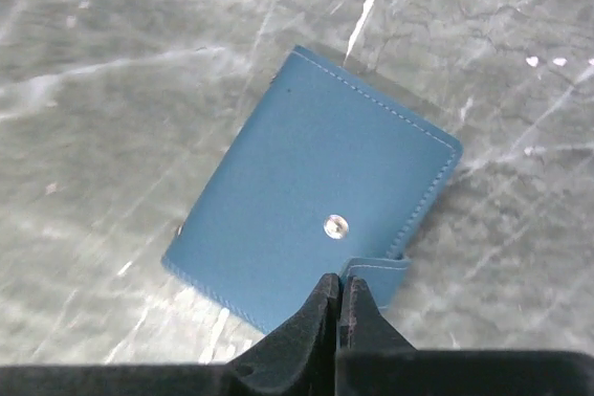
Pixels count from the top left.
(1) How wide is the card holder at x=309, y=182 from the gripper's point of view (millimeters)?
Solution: 85 millimeters.
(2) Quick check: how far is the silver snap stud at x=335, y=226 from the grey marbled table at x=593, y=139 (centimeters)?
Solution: 11.1 centimeters.
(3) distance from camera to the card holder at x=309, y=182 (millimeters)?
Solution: 176 millimeters.
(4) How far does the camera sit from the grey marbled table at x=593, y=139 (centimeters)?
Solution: 18.4 centimeters.
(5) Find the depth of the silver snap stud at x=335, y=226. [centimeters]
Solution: 17.6 centimeters.
